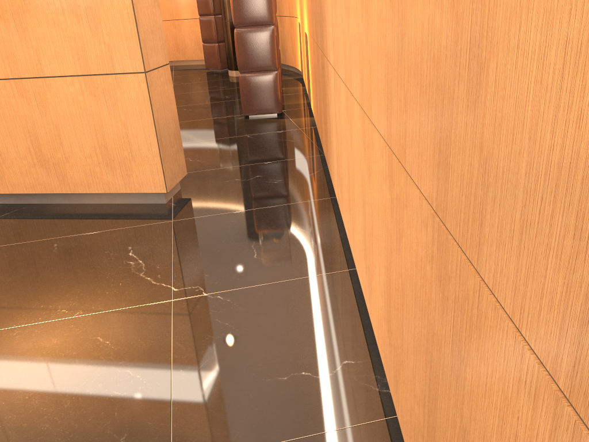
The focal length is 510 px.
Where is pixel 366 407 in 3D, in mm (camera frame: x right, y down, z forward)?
(254, 656, 1797)

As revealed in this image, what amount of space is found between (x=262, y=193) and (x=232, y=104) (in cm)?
345

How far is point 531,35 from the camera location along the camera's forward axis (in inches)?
22.2

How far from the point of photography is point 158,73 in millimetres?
3453

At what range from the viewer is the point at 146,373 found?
2.04m

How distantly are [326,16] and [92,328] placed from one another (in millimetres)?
2175

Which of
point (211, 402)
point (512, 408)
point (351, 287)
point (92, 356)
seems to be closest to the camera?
point (512, 408)

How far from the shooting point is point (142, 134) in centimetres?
346

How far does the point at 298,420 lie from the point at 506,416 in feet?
3.81

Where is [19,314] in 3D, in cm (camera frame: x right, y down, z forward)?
(-134, 46, 249)

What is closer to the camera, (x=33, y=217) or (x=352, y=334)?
(x=352, y=334)

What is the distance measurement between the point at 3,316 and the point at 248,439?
4.97ft

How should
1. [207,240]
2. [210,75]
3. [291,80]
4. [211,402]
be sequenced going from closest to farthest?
[211,402]
[207,240]
[291,80]
[210,75]

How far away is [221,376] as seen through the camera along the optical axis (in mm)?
1995

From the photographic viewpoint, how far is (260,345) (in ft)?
7.07

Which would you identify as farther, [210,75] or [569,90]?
[210,75]

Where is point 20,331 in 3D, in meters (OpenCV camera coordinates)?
(-1.27, 0.51, 2.36)

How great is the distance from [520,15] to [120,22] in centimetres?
307

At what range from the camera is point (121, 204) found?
3.76 metres

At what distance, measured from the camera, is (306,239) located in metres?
3.03

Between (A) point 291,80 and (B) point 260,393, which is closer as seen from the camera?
(B) point 260,393

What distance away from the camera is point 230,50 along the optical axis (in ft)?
29.6

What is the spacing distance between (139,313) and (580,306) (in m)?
2.21
